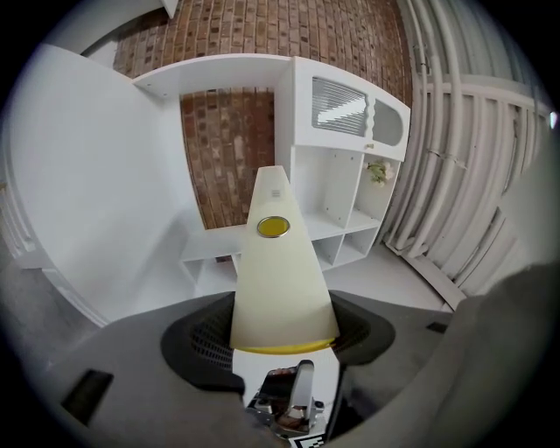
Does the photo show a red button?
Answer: No
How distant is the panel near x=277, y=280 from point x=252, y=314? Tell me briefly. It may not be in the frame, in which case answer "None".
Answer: Close to 1.2 in.
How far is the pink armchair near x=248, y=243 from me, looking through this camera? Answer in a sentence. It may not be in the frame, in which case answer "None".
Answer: None
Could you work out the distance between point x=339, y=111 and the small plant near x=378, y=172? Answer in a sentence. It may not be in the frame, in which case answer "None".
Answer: That's roughly 16.1 in.
